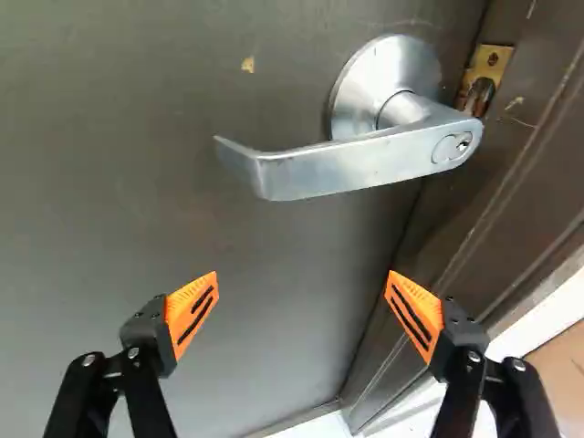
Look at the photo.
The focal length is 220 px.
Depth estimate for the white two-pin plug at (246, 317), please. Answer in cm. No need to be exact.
There isn't a white two-pin plug in this view.
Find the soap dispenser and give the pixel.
I can't see the soap dispenser here.
What's the 3D distance the surface at (359, 375) to the surface at (543, 124) (cm)? No need to be exact.
Close to 54cm.
camera to the brass plate at (491, 62) distance pls
Answer in cm. No need to be exact.
Looks like 14cm.
